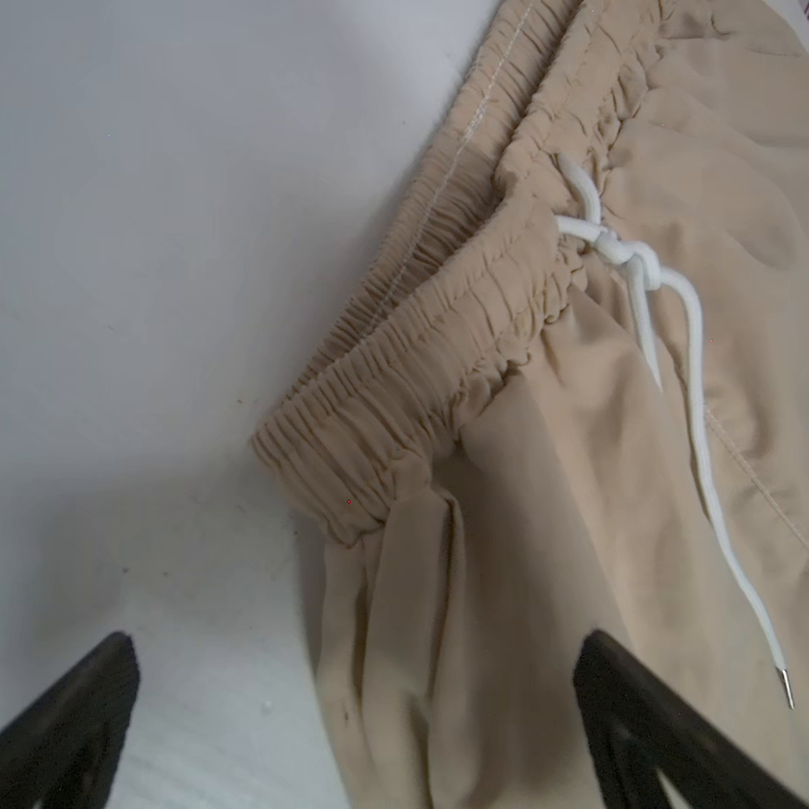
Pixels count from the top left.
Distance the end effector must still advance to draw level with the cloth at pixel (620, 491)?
5.6 cm.
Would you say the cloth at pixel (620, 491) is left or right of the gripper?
Right.
